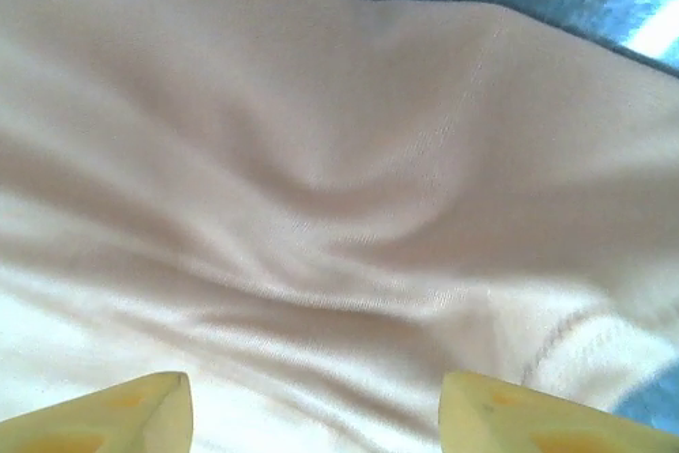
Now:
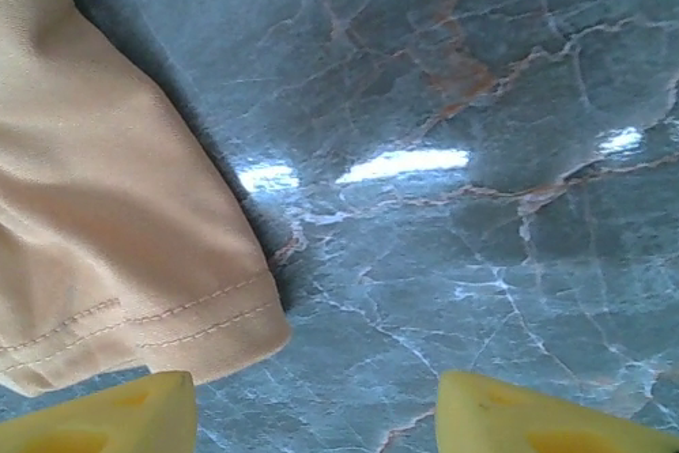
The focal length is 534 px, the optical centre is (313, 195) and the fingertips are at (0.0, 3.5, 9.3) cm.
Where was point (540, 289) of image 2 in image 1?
out of view
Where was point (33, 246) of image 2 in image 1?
[430, 317]
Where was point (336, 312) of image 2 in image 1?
out of view
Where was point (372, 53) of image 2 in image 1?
out of view
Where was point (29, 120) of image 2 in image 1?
[382, 160]
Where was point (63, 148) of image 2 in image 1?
[427, 169]
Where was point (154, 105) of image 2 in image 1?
[510, 34]
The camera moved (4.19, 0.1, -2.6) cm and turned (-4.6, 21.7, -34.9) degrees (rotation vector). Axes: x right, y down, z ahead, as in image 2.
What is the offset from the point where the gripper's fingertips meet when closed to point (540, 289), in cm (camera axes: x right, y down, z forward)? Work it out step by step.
In image 1: out of view, so can't triangulate
Depth by eye: about 11.1 cm
Right of the camera = (x - centre x) * depth / focal length = (540 - 313) * 11.1 / 534 = 4.7 cm
Down from the camera = (y - centre y) * depth / focal length = (289 - 195) * 11.1 / 534 = 2.0 cm
Offset = (right, down, depth) - fingertips = (4.7, 2.0, 11.1) - (0.0, 3.5, 9.3) = (4.7, -1.5, 1.8) cm
If I closed now, would that point be between the fingertips? no
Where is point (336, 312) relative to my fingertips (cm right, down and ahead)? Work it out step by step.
In image 1: out of view, so can't triangulate
Depth by eye: about 13.0 cm
Right of the camera = (x - centre x) * depth / focal length = (336 - 313) * 13.0 / 534 = 0.6 cm
Down from the camera = (y - centre y) * depth / focal length = (312 - 195) * 13.0 / 534 = 2.8 cm
Offset = (right, down, depth) - fingertips = (0.6, 2.8, 13.0) - (0.0, 3.5, 9.3) = (0.6, -0.7, 3.7) cm
If I closed now, would that point be between the fingertips? no
